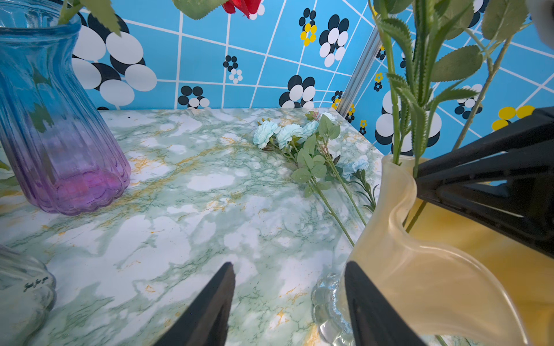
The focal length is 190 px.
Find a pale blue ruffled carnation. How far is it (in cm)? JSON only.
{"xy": [268, 129], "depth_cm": 47.1}
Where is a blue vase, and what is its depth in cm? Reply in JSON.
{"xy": [68, 161], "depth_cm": 23.1}
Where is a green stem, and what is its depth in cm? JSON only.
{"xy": [314, 183], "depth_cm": 42.7}
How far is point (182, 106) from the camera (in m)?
0.51
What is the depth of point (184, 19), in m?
0.40
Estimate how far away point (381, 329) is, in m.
0.07
